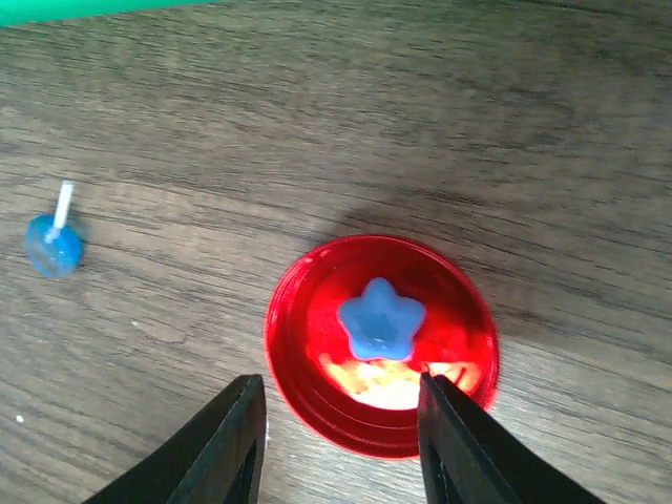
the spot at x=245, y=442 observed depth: 81mm
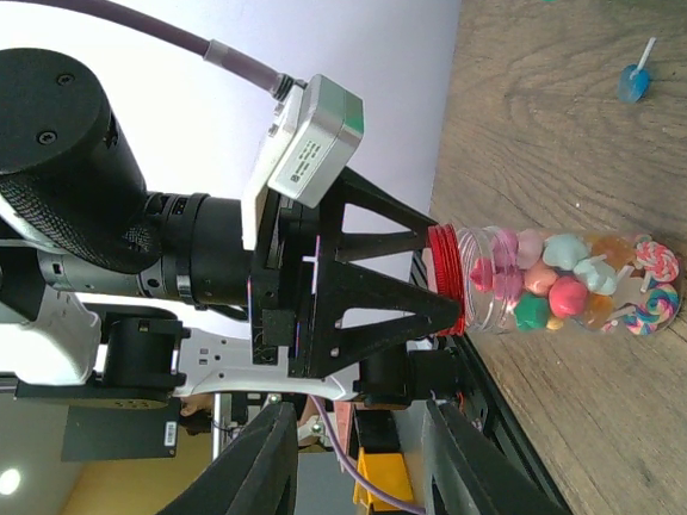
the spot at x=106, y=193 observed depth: 182mm
